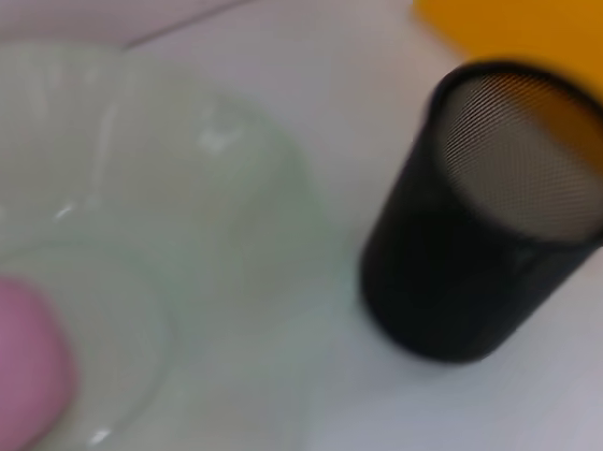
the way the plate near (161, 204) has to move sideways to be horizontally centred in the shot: right.
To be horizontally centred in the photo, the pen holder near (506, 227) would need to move left.
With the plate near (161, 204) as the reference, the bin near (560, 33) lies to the right in the picture.
